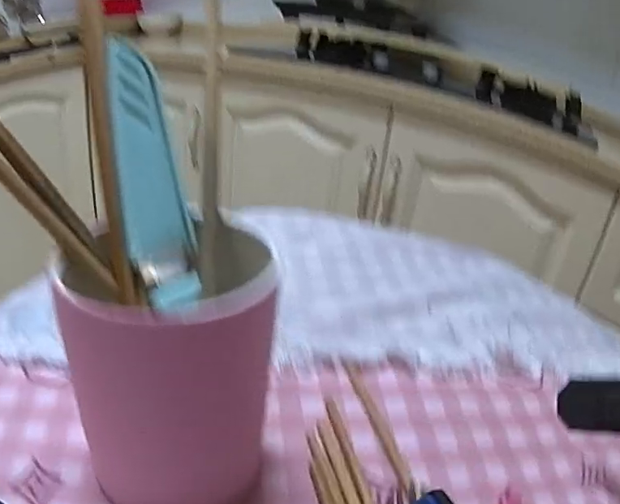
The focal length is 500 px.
Measured from the camera, the farther of the point at (433,141) and the point at (501,421) is the point at (433,141).
The point at (590,79) lies at roughly 1.13 m from the camera.
From the camera's viewpoint, the closer of the point at (461,424) and the point at (28,80) is the point at (461,424).
From the lens, the point at (140,154) is about 0.19 m away.
The estimated depth of the point at (355,32) from the camera is 0.96 m.
